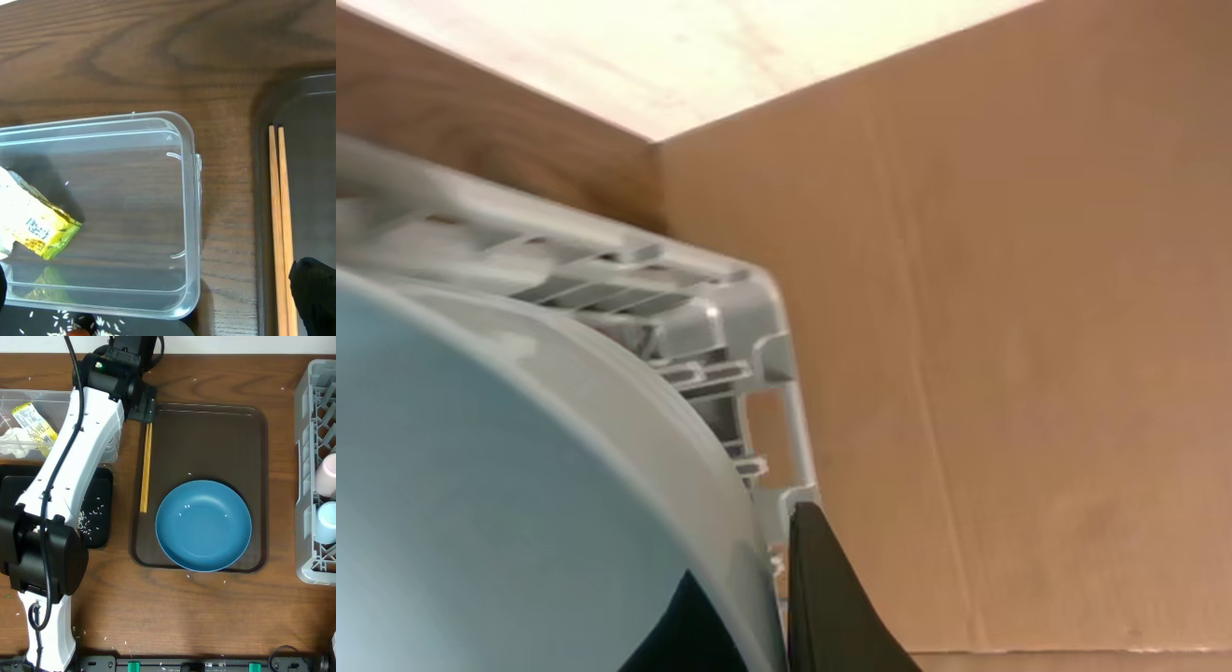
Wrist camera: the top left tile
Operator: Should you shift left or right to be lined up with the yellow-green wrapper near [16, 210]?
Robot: left
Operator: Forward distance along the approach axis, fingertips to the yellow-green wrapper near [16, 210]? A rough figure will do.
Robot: 175 mm
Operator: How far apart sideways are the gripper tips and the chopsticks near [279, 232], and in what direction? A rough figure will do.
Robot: 111 mm to the right
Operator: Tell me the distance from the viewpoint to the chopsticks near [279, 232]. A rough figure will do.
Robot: 256 mm
